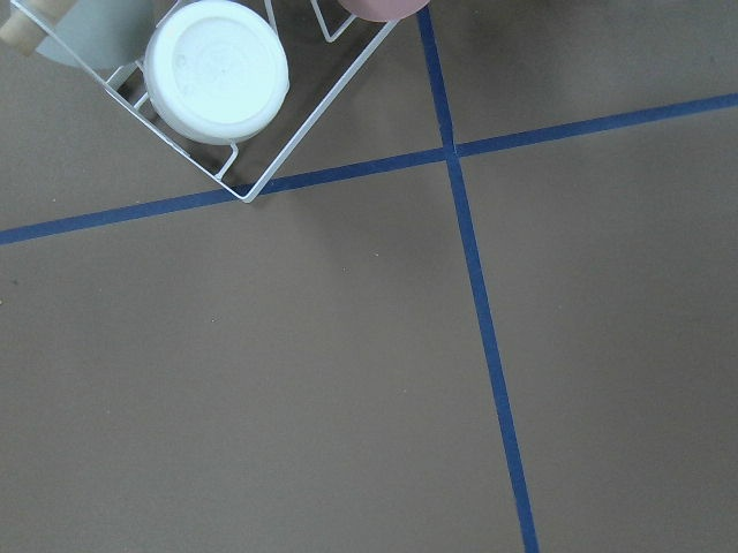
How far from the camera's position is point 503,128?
0.394 meters

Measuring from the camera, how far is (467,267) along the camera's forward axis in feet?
1.277

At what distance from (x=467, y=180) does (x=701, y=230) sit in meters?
0.174

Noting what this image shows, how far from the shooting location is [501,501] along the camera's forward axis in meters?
0.381

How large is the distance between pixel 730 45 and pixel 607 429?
0.980ft

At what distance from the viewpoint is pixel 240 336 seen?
1.270 feet

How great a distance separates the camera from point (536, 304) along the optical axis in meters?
0.388

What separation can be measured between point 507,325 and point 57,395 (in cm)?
32.9

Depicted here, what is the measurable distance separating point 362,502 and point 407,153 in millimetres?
254

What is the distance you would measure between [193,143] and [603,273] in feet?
1.025

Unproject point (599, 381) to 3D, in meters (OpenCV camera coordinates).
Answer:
(0.165, 0.073, 0.385)

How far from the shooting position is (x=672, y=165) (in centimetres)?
39.2

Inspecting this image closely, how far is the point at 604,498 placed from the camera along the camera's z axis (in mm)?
381

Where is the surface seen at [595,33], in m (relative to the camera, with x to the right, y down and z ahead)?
(0.168, -0.182, 0.397)

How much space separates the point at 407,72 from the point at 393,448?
0.275 metres

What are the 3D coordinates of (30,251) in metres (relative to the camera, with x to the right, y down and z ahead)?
(-0.247, -0.020, 0.390)

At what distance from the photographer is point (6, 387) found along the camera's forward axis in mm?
385

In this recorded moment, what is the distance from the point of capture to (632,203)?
39.1 cm
